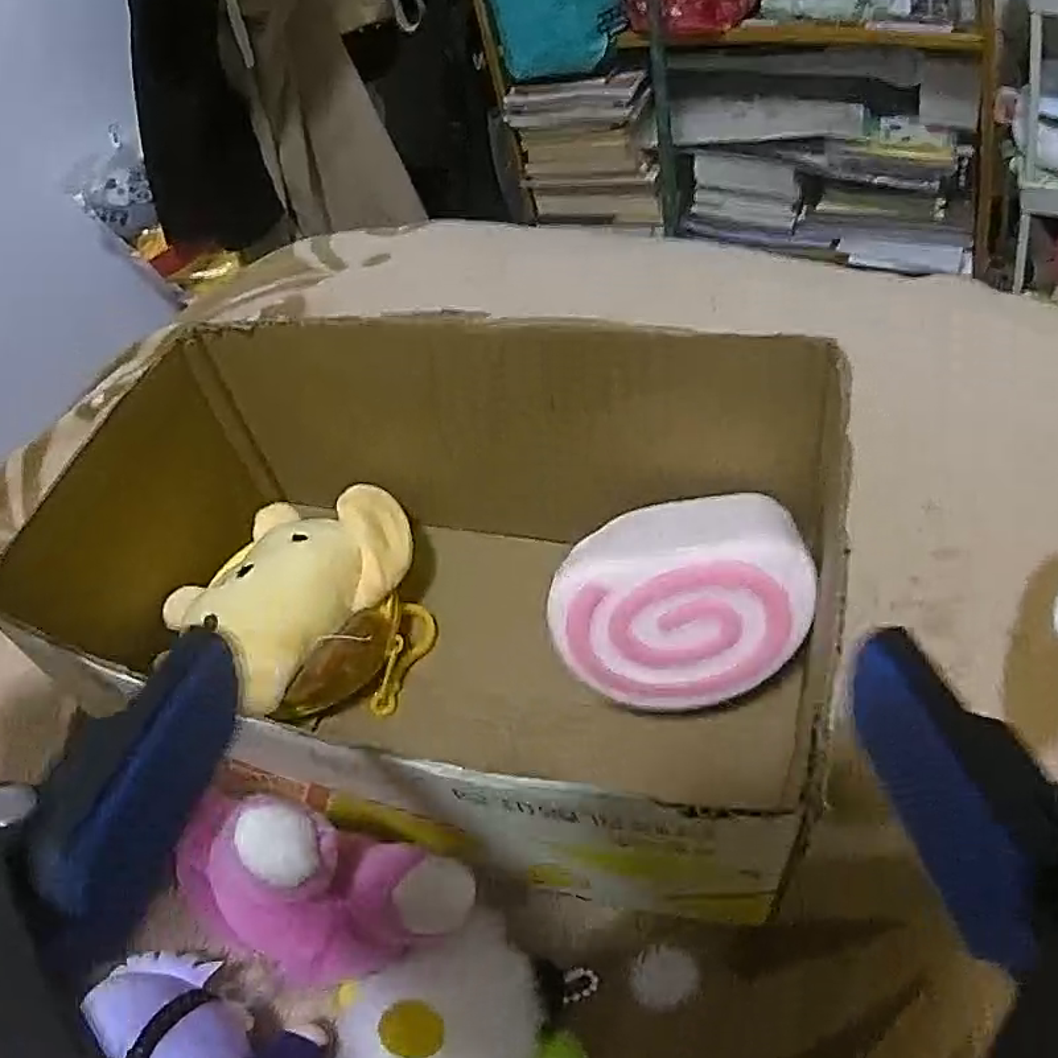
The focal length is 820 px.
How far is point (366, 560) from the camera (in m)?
0.291
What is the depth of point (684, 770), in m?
0.245
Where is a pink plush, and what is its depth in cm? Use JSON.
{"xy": [296, 889], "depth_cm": 15.7}
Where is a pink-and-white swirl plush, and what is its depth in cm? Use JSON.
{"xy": [684, 604], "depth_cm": 23.2}
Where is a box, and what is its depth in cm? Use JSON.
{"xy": [517, 436], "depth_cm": 28.8}
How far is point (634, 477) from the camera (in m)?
0.284
